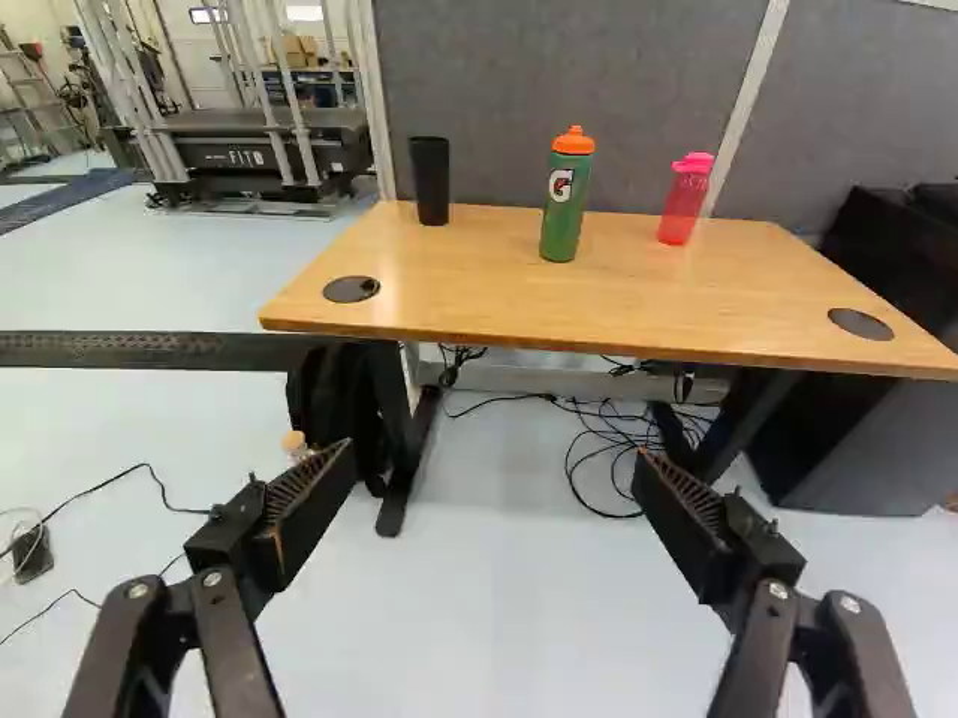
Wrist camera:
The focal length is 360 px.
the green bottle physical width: 69 mm
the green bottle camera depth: 626 mm
